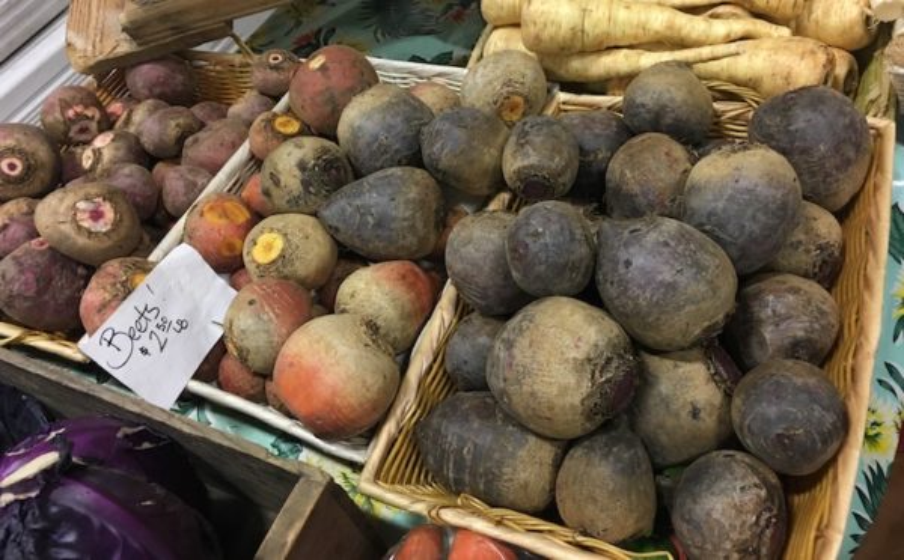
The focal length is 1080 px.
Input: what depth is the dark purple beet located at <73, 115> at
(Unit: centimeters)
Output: 93 centimeters
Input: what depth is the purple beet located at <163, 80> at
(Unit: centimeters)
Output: 94 centimeters
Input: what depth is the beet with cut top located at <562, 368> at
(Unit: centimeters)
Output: 61 centimeters
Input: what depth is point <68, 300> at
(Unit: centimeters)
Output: 79 centimeters
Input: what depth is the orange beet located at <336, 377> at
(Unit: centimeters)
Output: 67 centimeters
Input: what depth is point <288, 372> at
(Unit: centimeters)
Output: 68 centimeters
